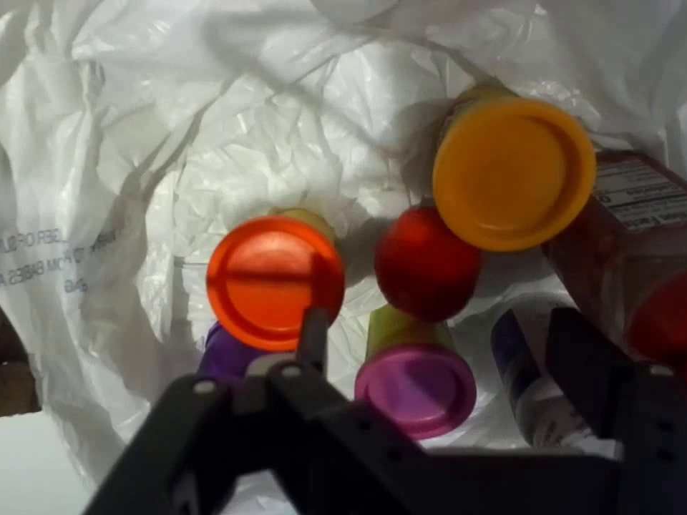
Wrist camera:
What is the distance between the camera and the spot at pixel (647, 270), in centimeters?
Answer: 15 centimeters.
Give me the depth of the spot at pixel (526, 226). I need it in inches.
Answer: 7 inches.
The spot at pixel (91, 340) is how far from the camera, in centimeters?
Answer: 21 centimeters.
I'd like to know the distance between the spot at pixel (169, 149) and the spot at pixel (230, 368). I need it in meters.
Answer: 0.10 meters.
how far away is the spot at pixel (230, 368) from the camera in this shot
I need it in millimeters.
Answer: 236 millimeters.
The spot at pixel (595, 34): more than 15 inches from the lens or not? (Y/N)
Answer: N.
